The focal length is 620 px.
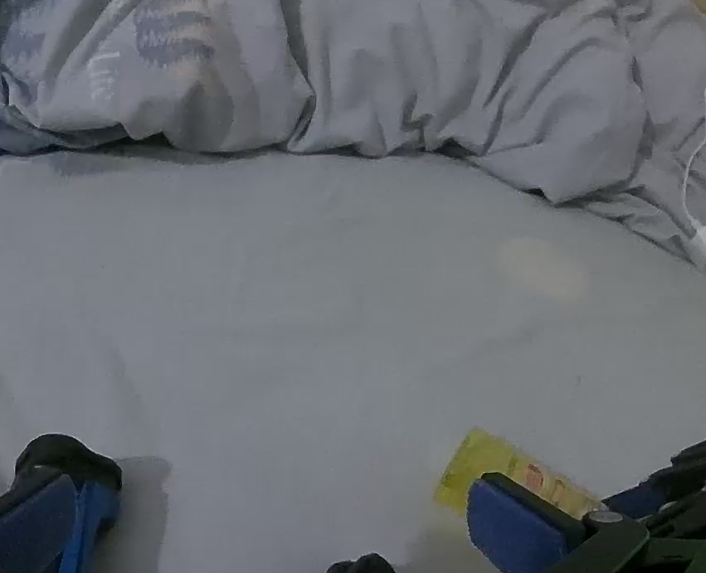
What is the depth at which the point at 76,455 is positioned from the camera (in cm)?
24.8

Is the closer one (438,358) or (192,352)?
(192,352)

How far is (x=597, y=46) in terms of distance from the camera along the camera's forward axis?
0.74 meters

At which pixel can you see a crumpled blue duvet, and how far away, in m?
(218,40), 0.576 m

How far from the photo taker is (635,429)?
0.41 metres

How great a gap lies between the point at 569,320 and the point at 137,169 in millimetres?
417

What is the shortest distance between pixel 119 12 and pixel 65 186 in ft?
0.68

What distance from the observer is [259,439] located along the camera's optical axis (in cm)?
33.3

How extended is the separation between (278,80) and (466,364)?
0.37 m

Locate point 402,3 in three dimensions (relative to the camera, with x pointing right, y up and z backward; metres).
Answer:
(0.067, 0.344, -0.698)

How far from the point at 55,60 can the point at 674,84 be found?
0.85 metres

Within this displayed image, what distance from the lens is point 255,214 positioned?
0.54 metres

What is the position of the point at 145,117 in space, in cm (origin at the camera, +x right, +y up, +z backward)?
(-18.7, 15.8, -53.2)

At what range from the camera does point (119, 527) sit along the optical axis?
0.27 meters

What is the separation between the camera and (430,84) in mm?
699

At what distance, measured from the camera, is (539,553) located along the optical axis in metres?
0.11

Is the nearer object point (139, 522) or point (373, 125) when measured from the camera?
point (139, 522)

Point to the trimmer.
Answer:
(81, 512)

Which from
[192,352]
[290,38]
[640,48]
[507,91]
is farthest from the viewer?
[640,48]
